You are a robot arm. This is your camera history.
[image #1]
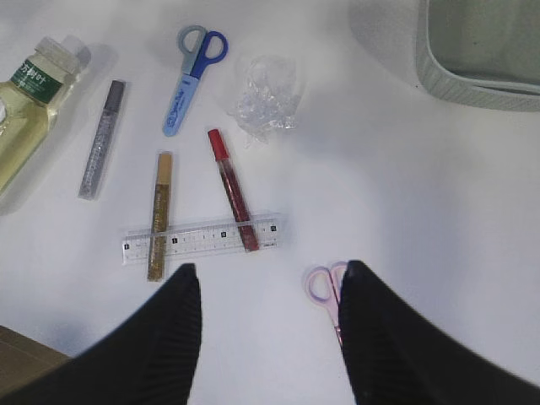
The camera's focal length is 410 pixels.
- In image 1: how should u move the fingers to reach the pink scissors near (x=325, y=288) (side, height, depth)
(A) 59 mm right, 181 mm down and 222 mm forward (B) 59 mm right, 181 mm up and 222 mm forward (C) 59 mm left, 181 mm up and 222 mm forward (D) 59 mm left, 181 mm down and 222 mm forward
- A
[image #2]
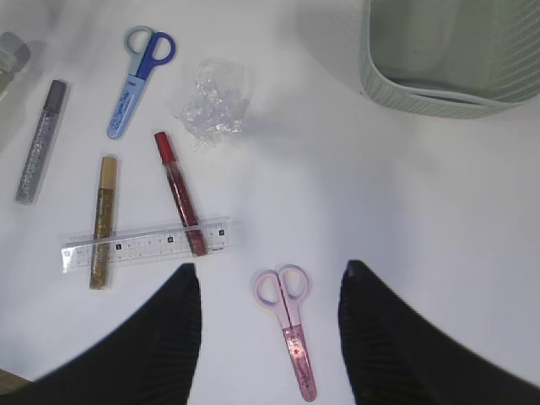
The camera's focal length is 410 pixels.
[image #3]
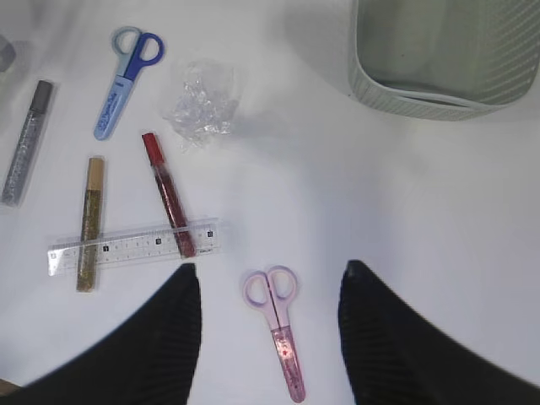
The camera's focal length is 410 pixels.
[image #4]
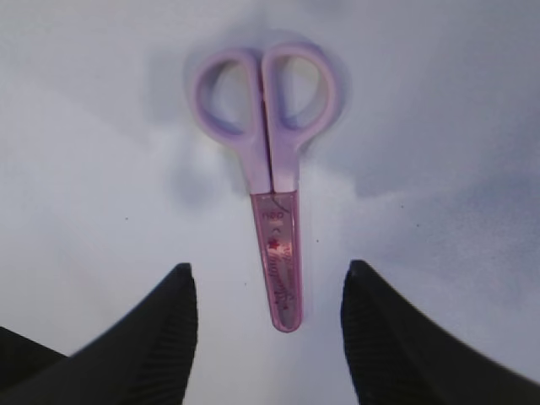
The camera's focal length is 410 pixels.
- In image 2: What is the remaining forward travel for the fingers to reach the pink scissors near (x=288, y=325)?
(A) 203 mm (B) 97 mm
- A
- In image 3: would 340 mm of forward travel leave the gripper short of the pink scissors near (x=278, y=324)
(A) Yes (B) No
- B
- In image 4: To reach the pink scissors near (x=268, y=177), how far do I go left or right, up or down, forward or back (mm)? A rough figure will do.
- 1 mm right, 11 mm up and 47 mm forward
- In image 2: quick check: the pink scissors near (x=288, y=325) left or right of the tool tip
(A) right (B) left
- A
